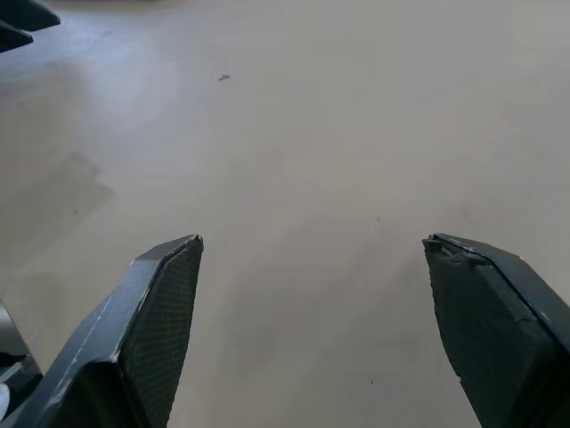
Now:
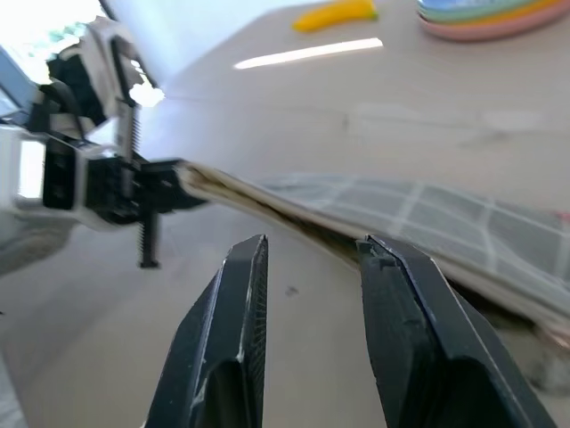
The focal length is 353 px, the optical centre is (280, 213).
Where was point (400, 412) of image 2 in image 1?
on the gripper
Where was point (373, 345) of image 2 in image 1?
on the gripper
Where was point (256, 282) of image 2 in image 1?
on the gripper
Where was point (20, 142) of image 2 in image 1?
out of view
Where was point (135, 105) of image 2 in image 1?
out of view
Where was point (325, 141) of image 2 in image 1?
out of view
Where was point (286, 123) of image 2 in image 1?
out of view
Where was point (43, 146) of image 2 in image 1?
out of view
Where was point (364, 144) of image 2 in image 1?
out of view
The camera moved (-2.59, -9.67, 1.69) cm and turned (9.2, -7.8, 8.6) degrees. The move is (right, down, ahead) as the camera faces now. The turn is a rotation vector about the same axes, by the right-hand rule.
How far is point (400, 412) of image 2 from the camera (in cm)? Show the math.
Match in image 1: it moves with the camera, so can't triangulate
Estimated depth: about 6.5 cm
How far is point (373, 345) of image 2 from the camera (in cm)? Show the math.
Match in image 1: it moves with the camera, so can't triangulate
Estimated depth: about 8.0 cm
